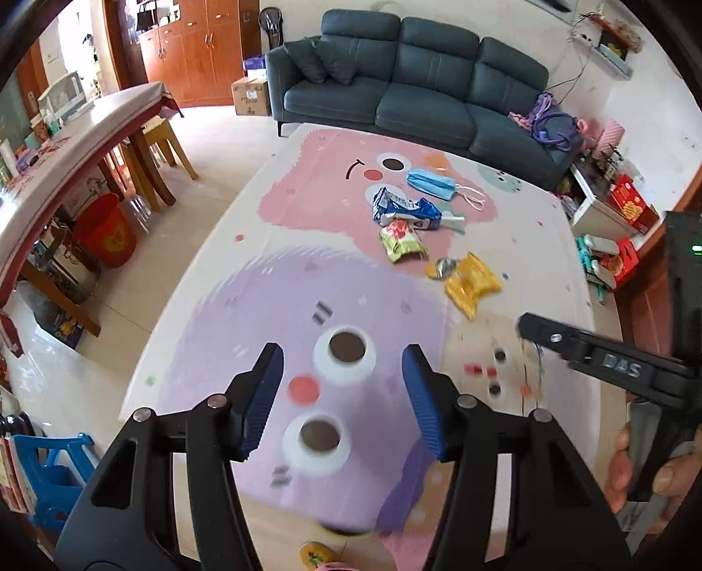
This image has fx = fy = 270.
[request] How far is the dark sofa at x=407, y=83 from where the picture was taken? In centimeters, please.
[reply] Around 176.0 cm
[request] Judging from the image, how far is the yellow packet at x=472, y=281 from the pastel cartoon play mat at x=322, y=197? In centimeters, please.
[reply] Around 28.6 cm
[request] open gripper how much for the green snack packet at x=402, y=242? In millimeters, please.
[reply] Around 53 mm
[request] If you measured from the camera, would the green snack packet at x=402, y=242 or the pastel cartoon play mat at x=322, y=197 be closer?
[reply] The green snack packet
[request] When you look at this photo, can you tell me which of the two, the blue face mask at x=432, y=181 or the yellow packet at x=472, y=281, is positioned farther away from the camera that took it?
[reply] The blue face mask
